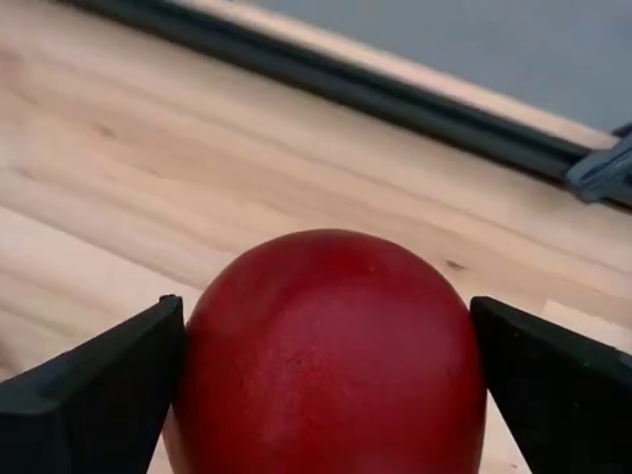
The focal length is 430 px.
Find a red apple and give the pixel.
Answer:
(329,356)

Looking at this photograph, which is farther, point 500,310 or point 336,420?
point 500,310

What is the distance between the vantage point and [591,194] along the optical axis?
24.8cm

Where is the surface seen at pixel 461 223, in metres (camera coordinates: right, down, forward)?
(0.088, -0.008, 0.261)

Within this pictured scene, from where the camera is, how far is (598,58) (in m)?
0.278

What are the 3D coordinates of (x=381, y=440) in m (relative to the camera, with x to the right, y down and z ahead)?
(0.011, 0.036, 0.075)

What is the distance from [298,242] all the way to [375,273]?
19 millimetres

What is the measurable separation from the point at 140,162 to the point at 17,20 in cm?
13.6

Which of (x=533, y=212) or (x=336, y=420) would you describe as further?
(x=533, y=212)

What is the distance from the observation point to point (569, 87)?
0.900 feet

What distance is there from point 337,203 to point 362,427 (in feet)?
0.635

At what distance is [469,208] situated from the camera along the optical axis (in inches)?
10.34

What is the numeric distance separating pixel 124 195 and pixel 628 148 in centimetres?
29.5

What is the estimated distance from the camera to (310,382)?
7.7 cm

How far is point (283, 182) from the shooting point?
26.2 cm

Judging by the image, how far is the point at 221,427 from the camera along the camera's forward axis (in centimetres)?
7.7

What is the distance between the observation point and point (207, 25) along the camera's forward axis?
26.3 centimetres
